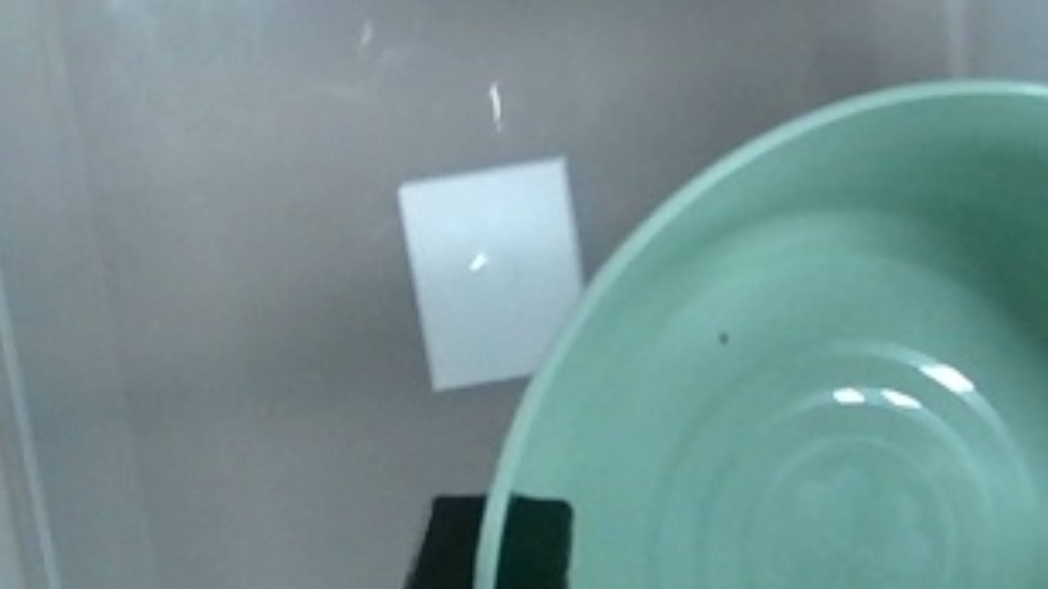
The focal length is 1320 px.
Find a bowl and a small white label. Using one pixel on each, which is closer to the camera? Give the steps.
Bowl: at (1012, 485), depth ≈ 19.1 cm
Small white label: at (491, 277), depth ≈ 28.5 cm
Comparison: 19.1 < 28.5
Closer: bowl
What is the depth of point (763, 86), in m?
0.282
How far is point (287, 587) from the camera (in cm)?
29.2
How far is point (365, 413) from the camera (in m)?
0.288
